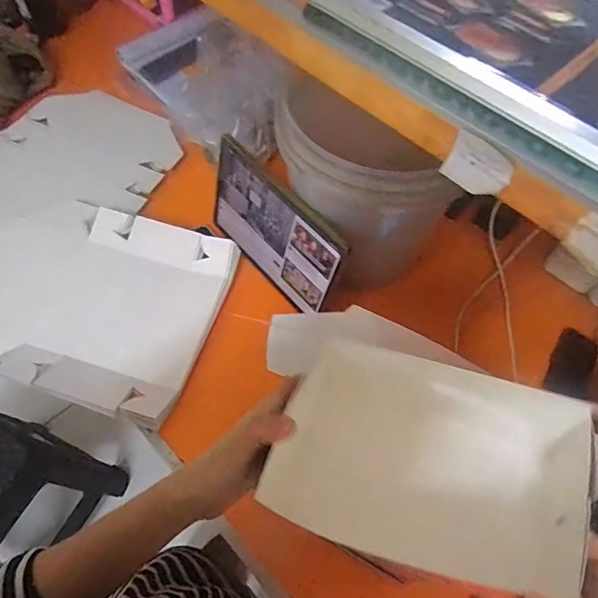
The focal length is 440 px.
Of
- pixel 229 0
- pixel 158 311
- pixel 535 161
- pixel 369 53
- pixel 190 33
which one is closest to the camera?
pixel 535 161

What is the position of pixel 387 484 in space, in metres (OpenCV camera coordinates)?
(0.075, 0.157, 0.378)

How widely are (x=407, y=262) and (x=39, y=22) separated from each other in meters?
0.949

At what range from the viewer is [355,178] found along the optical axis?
1.568 ft

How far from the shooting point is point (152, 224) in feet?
2.230

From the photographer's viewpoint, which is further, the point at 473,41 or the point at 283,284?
the point at 283,284

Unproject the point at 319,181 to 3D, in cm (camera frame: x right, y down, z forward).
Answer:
(2.3, -13.1, 49.7)

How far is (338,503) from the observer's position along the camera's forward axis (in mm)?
379

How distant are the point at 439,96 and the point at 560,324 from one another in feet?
1.587

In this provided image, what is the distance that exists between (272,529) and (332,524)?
250 millimetres

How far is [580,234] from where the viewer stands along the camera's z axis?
0.349 metres

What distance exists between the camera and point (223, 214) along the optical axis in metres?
0.694

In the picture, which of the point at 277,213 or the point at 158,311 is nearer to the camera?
the point at 277,213

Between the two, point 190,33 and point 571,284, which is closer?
point 571,284

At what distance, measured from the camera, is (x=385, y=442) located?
0.384 metres

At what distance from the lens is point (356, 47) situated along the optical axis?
41.2cm

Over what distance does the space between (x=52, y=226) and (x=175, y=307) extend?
8.69 inches

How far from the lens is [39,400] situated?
1333mm

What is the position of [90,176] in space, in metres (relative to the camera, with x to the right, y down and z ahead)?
(-0.445, -0.260, 0.947)

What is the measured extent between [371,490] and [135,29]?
3.511 feet

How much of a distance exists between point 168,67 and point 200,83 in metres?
0.158

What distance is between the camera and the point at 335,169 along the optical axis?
47.7 cm

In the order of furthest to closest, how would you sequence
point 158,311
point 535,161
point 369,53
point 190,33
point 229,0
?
1. point 190,33
2. point 158,311
3. point 229,0
4. point 369,53
5. point 535,161
